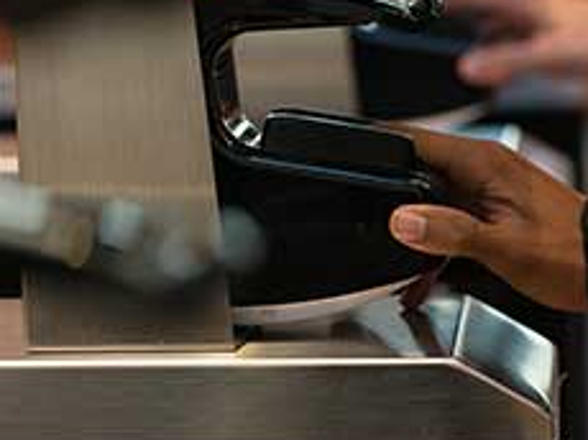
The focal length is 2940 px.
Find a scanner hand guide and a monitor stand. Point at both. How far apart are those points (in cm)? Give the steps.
Scanner hand guide: at (310, 159), depth ≈ 168.1 cm
Monitor stand: at (123, 149), depth ≈ 165.9 cm
Offset in the image plane ≈ 10.6 cm
Depth offset = 168.1 − 165.9 = 2.2 cm
Straight-line distance = √(offset in the image plane² + depth offset²) = √(10.6² + 2.2²) = 10.8 cm
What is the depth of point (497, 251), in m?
1.747
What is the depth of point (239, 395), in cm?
163.9
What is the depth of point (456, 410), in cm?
164.4
